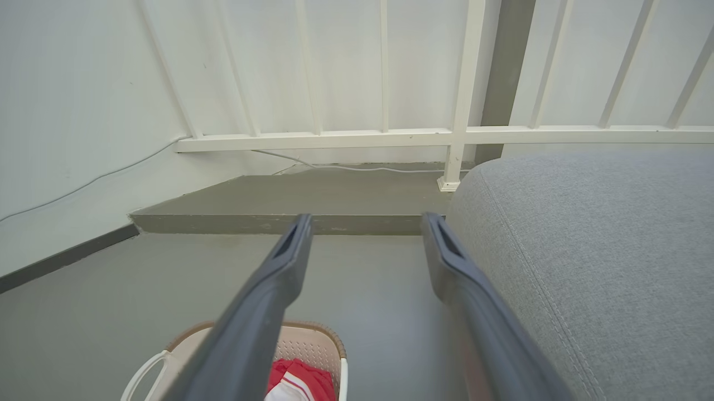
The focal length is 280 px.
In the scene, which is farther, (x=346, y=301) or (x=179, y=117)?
(x=179, y=117)

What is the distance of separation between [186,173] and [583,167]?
3.383 feet

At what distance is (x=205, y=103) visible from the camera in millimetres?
846

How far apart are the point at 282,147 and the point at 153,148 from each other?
39.4 centimetres

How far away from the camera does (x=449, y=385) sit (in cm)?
45.7

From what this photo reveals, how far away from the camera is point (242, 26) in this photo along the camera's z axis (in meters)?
0.828

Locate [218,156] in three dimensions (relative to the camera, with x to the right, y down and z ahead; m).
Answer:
(-0.484, -0.149, 0.942)

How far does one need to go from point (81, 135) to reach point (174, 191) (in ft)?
0.931

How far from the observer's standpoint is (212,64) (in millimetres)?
816

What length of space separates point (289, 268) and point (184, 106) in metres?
0.904

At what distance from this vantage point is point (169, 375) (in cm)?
38.2

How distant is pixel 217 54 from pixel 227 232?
0.545 m

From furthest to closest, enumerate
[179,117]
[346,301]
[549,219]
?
[179,117] > [346,301] > [549,219]

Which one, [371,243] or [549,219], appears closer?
[549,219]

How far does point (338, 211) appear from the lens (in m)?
0.785

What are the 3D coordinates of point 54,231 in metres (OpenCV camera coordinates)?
(-0.866, 0.091, 0.732)

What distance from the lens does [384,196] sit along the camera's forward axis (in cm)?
83.6

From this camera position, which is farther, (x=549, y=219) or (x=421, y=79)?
(x=421, y=79)

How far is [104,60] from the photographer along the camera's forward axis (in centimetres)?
66.1

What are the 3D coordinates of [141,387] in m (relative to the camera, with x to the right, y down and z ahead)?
(-0.400, 0.349, 0.481)

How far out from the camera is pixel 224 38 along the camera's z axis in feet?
2.186

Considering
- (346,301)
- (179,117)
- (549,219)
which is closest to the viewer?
(549,219)

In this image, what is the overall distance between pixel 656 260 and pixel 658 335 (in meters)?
0.078
